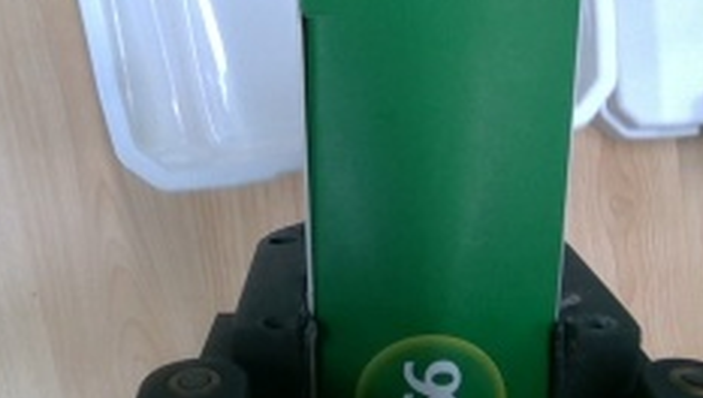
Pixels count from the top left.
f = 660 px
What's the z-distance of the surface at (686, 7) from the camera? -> 33.3 centimeters
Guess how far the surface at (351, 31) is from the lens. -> 7.3 centimeters
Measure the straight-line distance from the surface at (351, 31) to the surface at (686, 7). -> 31.9 centimeters
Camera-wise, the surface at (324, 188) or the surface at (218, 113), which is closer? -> the surface at (324, 188)
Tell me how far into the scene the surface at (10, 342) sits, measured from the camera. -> 35.4 centimeters
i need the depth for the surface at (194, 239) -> 35.6 centimeters
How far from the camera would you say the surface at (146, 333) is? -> 35.9 centimeters
